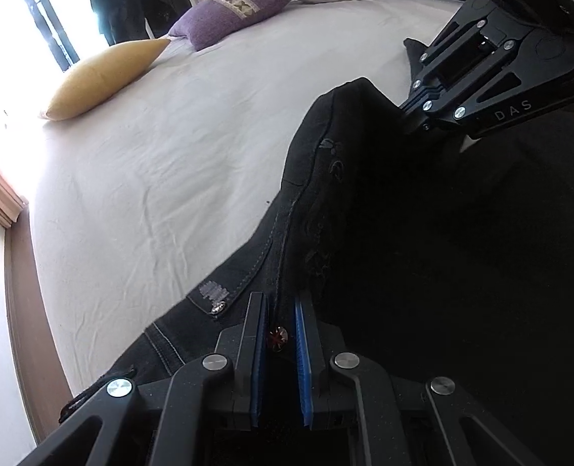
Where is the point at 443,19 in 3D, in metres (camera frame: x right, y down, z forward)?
(0.387, -0.517, 0.559)

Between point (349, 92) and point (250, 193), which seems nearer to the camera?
point (349, 92)

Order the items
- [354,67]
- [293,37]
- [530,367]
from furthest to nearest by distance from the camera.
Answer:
[293,37], [354,67], [530,367]

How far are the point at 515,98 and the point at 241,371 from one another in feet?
0.476

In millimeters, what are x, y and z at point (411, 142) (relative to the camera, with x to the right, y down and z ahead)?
(75, -53, 170)

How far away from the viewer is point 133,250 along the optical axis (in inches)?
11.30

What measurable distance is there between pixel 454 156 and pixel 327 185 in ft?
0.541

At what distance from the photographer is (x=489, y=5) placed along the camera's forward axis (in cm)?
12.0

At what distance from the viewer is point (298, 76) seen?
1.508 ft

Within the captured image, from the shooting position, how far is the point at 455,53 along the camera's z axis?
14.1 cm

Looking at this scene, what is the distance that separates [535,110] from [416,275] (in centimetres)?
12.5

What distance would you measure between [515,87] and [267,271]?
13.9 cm

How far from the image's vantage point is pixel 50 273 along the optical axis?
29.7 centimetres

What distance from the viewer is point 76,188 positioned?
40.2cm

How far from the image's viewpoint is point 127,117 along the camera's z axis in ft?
1.739

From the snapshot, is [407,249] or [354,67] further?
[354,67]

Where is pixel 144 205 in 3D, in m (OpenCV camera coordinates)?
(-0.162, -0.030, 0.328)

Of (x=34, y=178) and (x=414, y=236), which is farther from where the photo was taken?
(x=34, y=178)

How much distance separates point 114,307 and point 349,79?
16.70 inches

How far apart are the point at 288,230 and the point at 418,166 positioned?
15.1 centimetres

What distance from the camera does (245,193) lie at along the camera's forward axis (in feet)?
1.008

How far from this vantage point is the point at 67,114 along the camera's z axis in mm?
606

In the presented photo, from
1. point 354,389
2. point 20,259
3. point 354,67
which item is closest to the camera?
point 354,389
